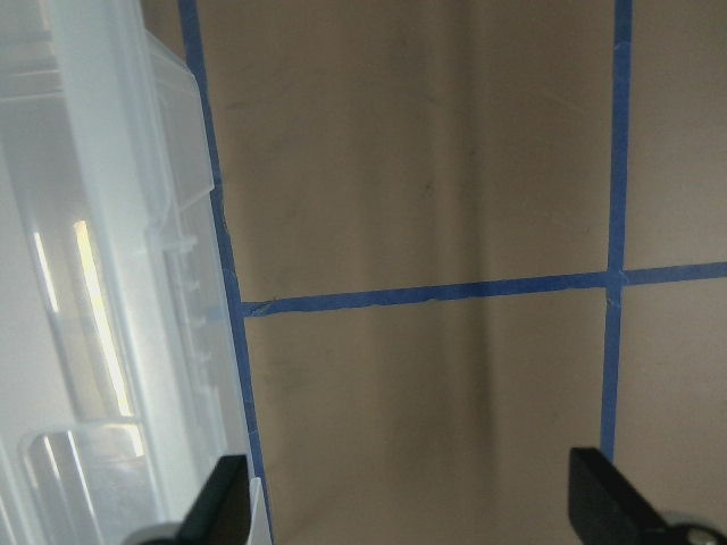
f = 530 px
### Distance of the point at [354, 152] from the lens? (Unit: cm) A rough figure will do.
~31 cm

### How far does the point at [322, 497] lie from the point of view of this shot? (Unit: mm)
~365 mm

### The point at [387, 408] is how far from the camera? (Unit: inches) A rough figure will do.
~14 in

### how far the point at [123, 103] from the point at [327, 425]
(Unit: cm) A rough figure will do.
~26 cm

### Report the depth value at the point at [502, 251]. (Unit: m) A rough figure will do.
~0.32 m

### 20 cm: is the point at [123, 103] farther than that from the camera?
no

